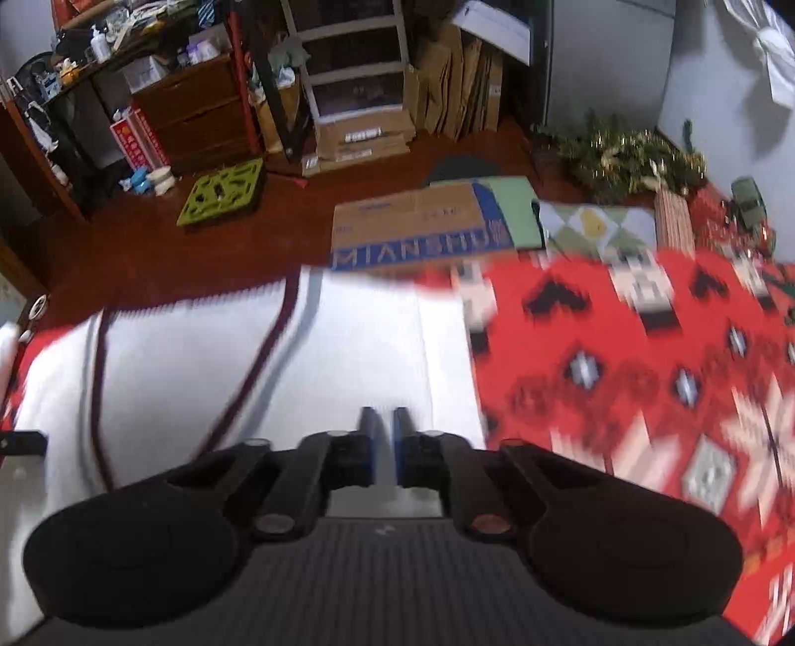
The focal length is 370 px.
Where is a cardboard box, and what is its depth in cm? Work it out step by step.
Location: (398, 232)
Edges: (332, 239), (503, 216)
Apparent size = √((503 - 332)² + (239 - 216)²) = 173 px
Physical size ≈ 46.1 cm
Depth = focal length × physical size / apparent size = 370 × 46.1 / 173 = 98.6 cm
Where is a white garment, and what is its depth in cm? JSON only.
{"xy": [360, 342], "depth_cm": 18.5}
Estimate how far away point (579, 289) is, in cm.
19.0
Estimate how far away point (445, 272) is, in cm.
21.2
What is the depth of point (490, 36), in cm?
86.0
